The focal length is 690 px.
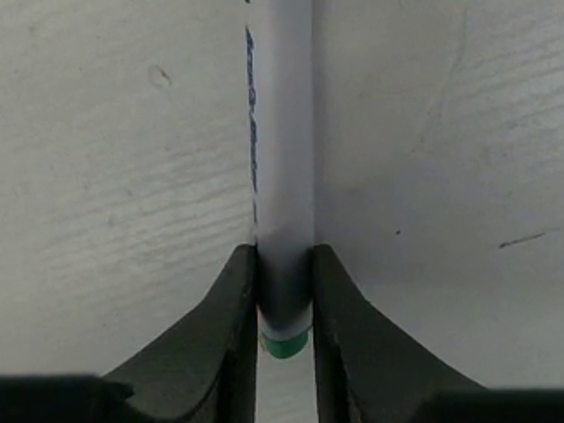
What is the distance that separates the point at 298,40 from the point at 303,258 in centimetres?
4.5

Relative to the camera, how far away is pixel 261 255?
0.14 metres

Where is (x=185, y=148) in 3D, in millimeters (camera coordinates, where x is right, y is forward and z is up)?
(-20, 144, 13)

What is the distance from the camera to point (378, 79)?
0.434 ft

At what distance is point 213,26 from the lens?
133 millimetres

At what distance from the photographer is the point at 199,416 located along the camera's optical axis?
5.9 centimetres

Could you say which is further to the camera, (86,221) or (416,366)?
(86,221)

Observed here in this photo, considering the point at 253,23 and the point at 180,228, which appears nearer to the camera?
the point at 253,23

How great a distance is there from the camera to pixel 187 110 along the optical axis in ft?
0.46

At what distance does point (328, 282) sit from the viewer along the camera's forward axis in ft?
0.40

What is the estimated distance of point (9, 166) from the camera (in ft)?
0.50

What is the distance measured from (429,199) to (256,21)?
1.99 inches

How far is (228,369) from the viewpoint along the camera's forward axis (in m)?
0.09

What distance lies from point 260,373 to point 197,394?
0.10 meters

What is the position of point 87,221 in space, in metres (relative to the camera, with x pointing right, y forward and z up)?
(-0.044, 0.155, -0.002)

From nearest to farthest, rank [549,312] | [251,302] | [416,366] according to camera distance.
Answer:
[416,366], [251,302], [549,312]

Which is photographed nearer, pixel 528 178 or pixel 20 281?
pixel 528 178

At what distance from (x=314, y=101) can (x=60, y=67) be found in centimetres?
5.3

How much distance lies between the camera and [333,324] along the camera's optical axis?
3.90 inches

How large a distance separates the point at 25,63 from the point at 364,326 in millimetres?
91

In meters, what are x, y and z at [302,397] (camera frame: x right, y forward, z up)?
(0.005, 0.166, -0.044)

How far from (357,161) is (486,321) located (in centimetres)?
4.6

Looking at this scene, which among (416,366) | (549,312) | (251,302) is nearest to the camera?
(416,366)
